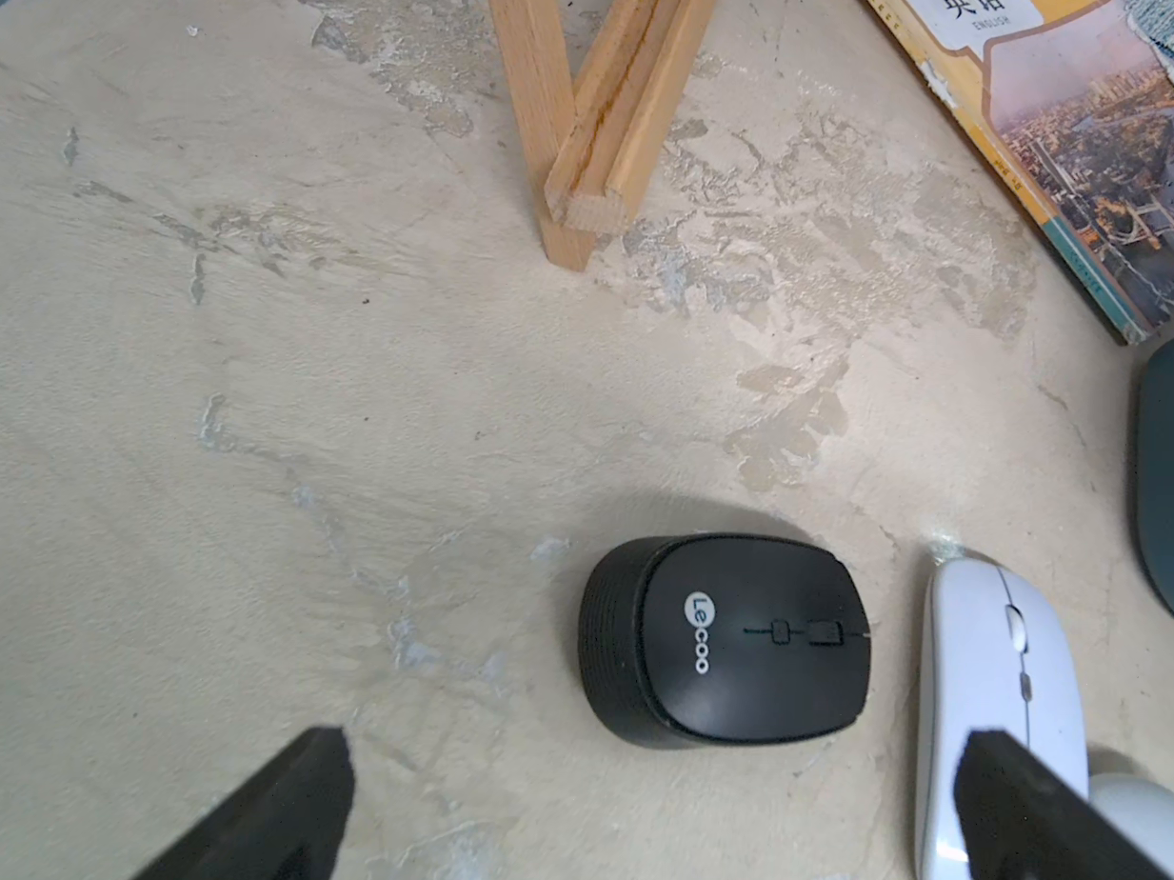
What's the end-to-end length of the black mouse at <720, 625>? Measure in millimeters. 92 millimeters
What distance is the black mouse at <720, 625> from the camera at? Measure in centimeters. 18.3 centimeters
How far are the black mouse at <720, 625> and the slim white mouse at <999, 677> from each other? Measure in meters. 0.100 meters
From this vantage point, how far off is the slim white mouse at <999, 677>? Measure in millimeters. 208 millimeters
